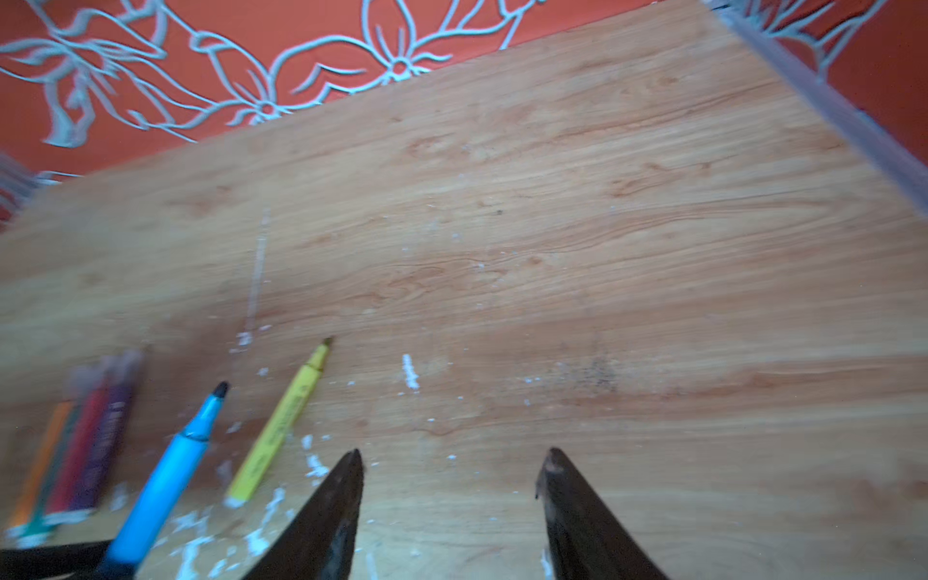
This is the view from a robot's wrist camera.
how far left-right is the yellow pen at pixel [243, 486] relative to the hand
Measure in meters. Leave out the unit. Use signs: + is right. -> -0.147
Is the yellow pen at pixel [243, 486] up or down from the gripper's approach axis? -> down
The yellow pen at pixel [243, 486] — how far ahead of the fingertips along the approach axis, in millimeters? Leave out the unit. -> 84
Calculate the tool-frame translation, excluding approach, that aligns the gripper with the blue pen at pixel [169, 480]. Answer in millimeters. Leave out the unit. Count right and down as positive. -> [-133, 61]
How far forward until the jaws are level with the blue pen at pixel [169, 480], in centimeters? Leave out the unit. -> 3.7
